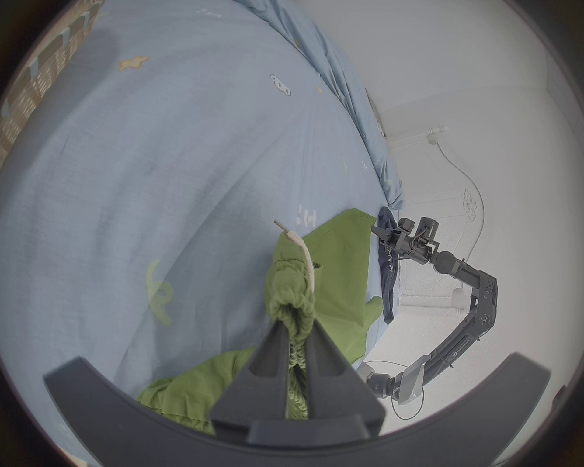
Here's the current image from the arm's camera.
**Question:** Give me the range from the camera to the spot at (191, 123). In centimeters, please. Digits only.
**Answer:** 12.1

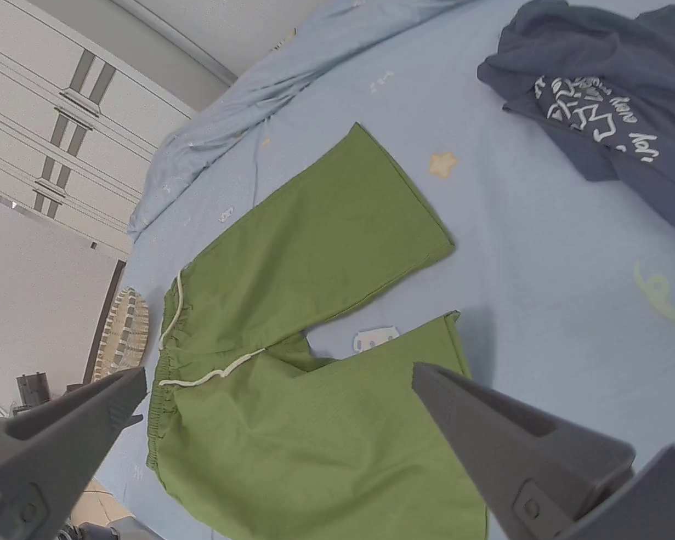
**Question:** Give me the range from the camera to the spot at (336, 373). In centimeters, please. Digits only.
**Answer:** 23.5

